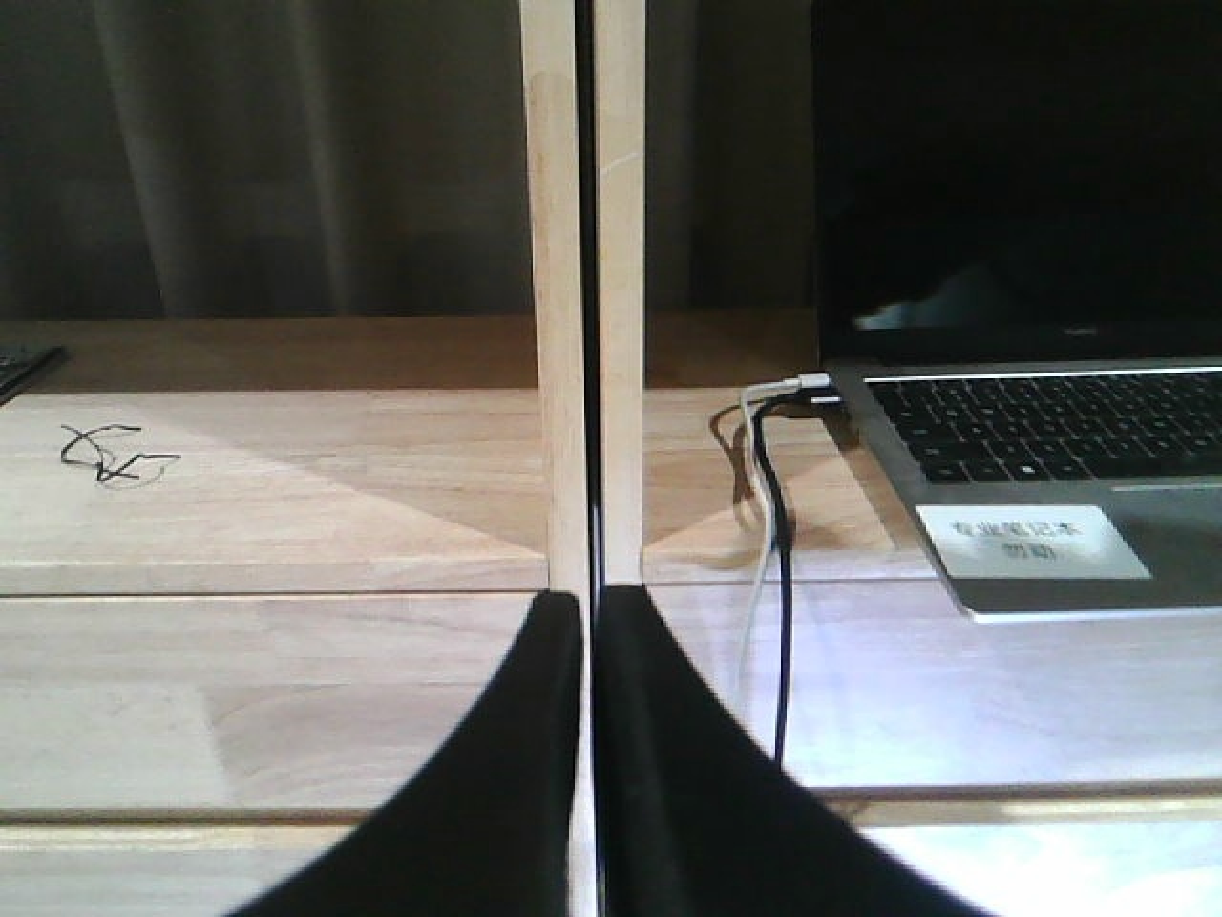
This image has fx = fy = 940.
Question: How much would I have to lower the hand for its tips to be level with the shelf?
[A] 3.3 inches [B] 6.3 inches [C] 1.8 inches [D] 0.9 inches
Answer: B

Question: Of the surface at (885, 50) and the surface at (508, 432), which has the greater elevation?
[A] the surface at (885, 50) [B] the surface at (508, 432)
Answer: A

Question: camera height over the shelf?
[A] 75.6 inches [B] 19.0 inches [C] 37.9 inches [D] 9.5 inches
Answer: D

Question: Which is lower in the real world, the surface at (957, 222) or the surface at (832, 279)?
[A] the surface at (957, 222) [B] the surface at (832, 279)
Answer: B

